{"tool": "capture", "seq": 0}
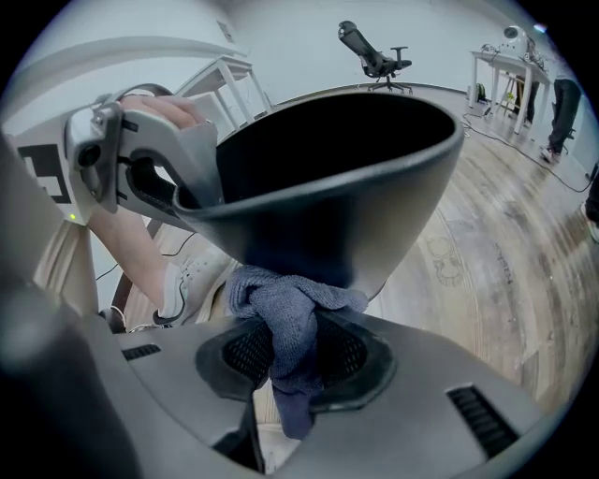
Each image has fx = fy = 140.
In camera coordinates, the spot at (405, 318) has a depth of one hundred eighty millimetres.
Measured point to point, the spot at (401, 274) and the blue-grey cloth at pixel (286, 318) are two hundred forty-seven millimetres apart.
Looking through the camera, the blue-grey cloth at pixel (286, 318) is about seventy-five millimetres away.
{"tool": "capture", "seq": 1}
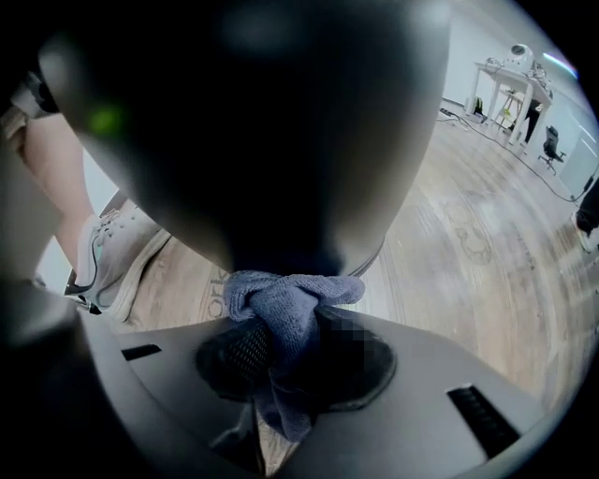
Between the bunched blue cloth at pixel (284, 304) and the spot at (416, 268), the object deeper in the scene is the spot at (416, 268).
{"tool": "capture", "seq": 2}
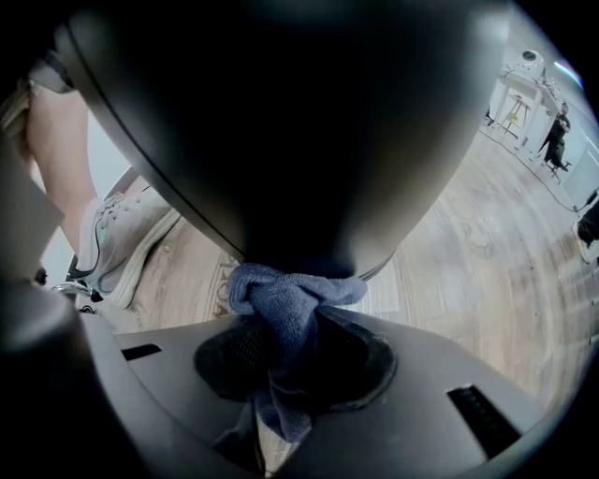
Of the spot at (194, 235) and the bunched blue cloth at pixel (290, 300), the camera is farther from the spot at (194, 235).
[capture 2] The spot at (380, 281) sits one hundred eighteen millimetres from the camera.
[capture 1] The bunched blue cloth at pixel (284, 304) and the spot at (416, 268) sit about one hundred thirty-six millimetres from each other.
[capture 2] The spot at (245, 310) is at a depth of eighty-one millimetres.
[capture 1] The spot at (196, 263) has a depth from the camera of one hundred seventy-eight millimetres.
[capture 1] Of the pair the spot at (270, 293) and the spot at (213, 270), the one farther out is the spot at (213, 270).
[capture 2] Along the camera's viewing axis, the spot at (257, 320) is seventy-eight millimetres out.
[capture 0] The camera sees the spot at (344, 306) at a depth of ninety-three millimetres.
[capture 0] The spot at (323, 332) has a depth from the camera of eighty-four millimetres.
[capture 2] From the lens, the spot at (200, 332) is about fifty-five millimetres away.
